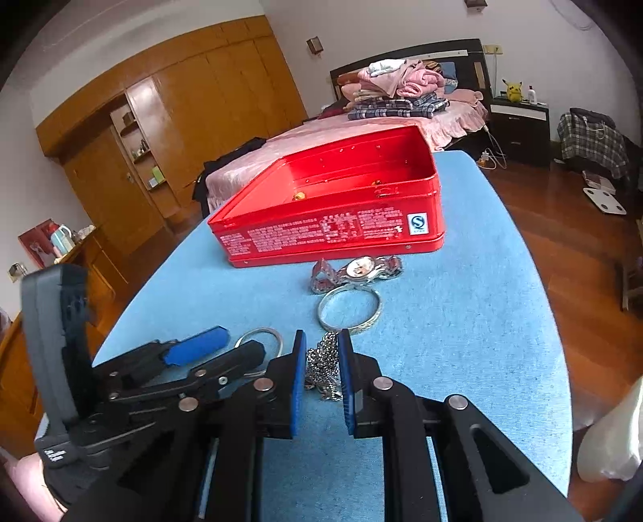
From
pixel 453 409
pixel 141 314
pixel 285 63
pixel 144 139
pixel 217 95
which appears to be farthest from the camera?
pixel 285 63

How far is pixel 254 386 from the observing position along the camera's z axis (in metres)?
0.077

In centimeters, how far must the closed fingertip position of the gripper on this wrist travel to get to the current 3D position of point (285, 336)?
6.7

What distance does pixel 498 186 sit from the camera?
1.140 metres

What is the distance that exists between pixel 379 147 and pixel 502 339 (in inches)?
13.17

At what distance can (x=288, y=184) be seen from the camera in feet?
1.389

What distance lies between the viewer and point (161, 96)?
1.969 metres

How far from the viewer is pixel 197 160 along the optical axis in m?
2.659

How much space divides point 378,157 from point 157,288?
0.427 meters

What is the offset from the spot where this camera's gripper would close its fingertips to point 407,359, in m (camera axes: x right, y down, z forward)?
(0.052, 0.016, 0.011)

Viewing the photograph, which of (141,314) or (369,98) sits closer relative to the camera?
(141,314)

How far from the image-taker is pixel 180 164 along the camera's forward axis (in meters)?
2.546

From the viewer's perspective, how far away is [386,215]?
0.190 m

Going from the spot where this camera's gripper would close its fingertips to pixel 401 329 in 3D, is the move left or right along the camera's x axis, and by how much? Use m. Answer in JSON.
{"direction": "right", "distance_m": 0.053}

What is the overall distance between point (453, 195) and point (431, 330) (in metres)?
0.193

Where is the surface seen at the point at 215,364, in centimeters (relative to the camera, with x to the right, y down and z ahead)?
(-6.1, 5.3, 12.7)

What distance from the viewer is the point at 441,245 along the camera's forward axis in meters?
0.199

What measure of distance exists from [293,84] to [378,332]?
13.476 ft

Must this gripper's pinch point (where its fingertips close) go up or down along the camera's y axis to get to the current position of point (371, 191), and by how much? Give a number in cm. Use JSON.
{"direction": "up", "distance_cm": 10.0}

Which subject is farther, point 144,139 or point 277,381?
point 144,139

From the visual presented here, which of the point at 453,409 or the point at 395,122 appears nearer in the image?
the point at 453,409

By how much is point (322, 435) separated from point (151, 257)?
289.2 cm

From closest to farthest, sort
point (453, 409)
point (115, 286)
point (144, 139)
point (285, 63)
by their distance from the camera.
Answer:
1. point (453, 409)
2. point (115, 286)
3. point (144, 139)
4. point (285, 63)

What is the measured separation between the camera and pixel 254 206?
34.3cm

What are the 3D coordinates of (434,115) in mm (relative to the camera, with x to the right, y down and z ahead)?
(625, -879, 1056)

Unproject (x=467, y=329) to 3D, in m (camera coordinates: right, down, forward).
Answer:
(0.094, 0.036, 0.137)

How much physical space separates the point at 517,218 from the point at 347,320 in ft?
3.952
